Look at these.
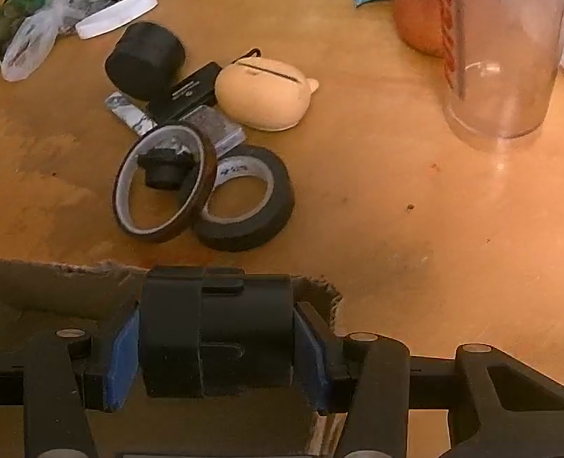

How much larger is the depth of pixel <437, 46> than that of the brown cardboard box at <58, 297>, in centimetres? 7.2 cm.
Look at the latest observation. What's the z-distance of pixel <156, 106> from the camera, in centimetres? 39.5 cm.
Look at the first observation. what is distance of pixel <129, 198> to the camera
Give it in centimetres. 37.2 cm.
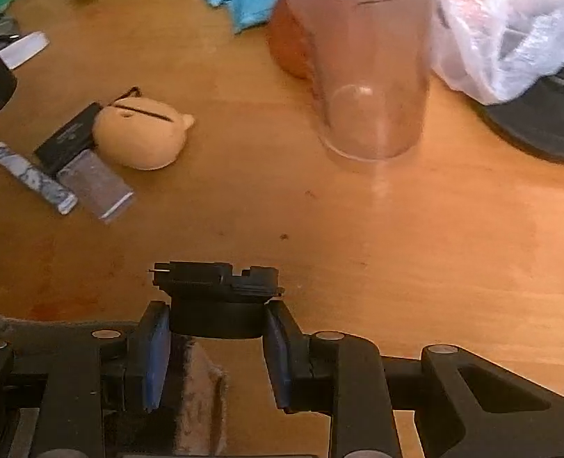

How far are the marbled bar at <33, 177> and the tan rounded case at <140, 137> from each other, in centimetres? 10.7 cm.
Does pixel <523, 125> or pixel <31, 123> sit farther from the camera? Pixel <31, 123>.
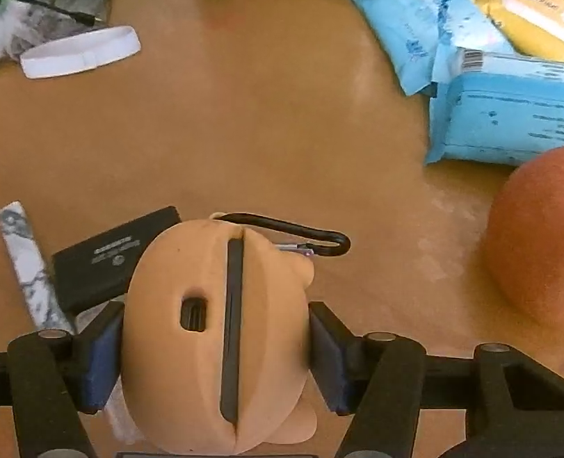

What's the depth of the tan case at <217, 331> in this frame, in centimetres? 11.0 cm.
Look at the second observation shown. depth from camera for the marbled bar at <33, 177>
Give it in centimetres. 37.8 cm.
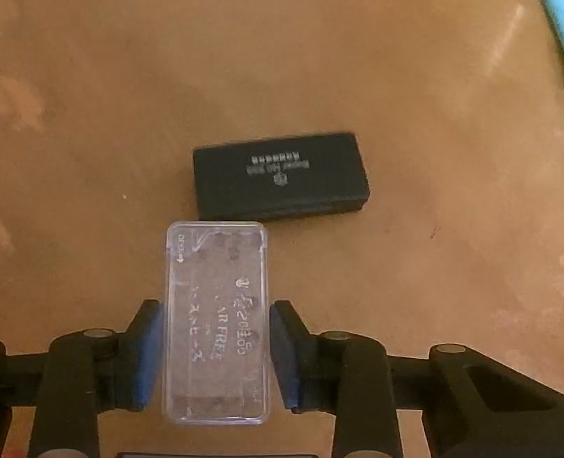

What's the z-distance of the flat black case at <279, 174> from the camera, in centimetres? 20.8 cm.
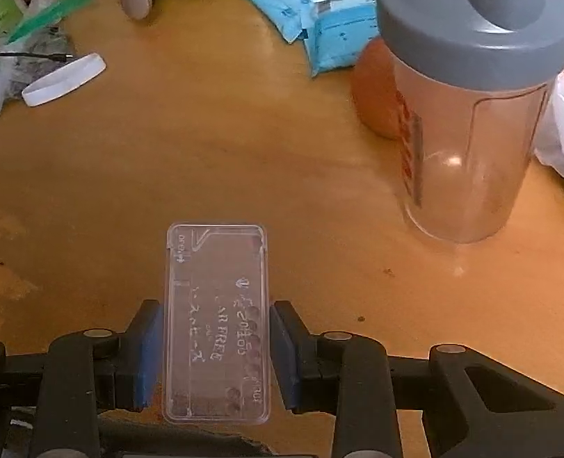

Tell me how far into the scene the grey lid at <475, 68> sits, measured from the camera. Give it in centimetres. 18.1 cm.
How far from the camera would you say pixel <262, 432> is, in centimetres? 28.3 cm.
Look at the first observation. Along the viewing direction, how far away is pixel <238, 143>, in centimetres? 35.0 cm.
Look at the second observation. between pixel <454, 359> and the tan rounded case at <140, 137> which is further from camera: The tan rounded case at <140, 137>.
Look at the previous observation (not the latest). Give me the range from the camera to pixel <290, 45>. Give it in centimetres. 25.6 cm.
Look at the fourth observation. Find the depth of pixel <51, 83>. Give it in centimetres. 23.8 cm.
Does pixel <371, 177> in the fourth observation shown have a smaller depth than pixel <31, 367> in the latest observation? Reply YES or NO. NO.
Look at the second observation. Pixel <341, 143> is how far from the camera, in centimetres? 32.7 cm.
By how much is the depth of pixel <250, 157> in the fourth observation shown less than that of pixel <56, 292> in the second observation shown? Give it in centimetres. 12.5 cm.
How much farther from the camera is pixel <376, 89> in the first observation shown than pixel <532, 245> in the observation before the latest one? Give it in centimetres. 15.7 cm.
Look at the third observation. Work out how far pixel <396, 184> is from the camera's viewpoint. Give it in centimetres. 27.3 cm.
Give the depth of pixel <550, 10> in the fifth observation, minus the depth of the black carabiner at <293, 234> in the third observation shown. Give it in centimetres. -9.2 cm.
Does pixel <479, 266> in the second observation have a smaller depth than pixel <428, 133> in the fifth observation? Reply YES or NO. NO.
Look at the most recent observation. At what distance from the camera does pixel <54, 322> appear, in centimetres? 34.3 cm.
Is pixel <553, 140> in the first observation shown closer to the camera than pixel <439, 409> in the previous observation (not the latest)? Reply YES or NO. NO.
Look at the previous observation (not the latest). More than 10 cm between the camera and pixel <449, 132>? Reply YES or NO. YES.
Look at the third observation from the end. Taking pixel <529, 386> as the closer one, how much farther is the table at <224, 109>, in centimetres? 22.9 cm.
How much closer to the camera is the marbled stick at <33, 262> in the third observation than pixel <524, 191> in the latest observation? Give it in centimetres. 8.4 cm.
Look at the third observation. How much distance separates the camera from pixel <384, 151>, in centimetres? 28.5 cm.
